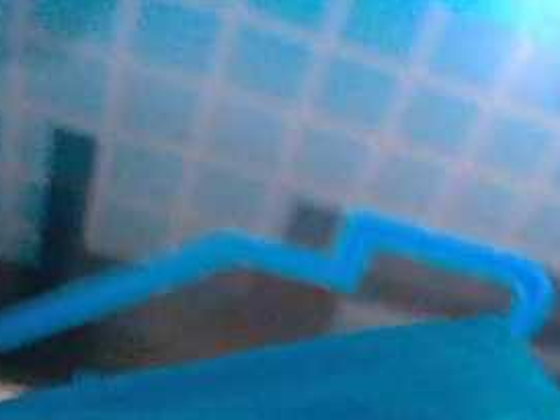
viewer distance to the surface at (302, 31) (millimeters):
324
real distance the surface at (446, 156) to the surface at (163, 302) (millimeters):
167
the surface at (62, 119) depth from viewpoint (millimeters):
359
